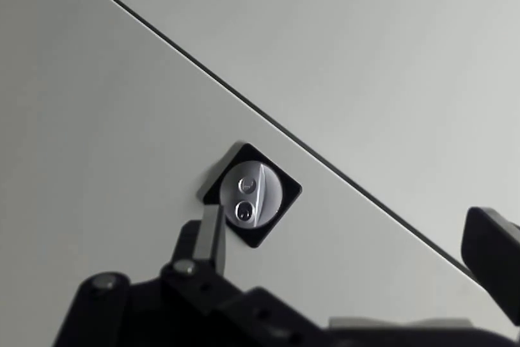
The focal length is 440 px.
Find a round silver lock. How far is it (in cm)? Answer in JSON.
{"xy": [252, 184], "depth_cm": 50.1}
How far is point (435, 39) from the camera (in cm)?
48.7
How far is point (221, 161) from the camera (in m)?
0.535
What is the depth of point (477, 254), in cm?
15.3
